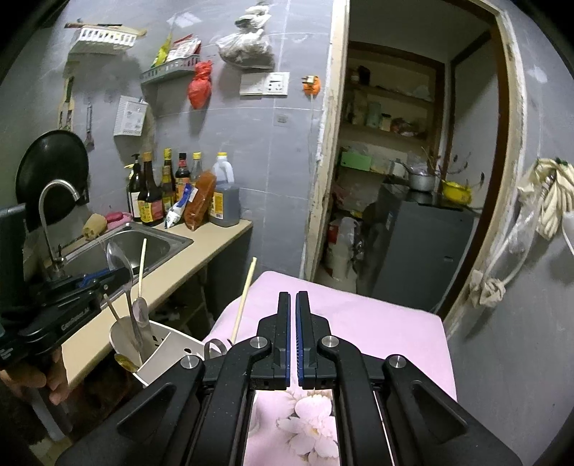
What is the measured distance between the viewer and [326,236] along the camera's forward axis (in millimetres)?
1689

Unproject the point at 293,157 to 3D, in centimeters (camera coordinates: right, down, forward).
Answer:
(1.5, -27.2, 67.6)

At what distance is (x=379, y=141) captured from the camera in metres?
1.681

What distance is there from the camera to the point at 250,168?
0.727 meters

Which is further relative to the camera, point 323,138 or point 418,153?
point 418,153

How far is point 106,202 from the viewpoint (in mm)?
637

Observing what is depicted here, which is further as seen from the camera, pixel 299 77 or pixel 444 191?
pixel 444 191

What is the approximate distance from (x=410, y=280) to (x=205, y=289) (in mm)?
1104

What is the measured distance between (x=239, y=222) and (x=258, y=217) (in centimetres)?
7.2

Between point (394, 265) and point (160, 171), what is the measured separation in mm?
1216

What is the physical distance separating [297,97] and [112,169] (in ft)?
2.424

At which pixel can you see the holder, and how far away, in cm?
(168, 351), 20.3 cm

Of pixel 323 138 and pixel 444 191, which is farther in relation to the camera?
pixel 444 191

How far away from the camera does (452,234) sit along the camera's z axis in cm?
94.1

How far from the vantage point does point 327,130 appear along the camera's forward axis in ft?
2.046

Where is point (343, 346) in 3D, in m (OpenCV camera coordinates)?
(0.020, 0.037, 0.071)

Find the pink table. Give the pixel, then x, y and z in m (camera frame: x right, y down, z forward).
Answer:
(358,322), at (0.141, 0.163, 0.409)

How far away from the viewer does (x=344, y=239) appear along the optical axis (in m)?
1.659

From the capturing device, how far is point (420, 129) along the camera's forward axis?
1.483 metres
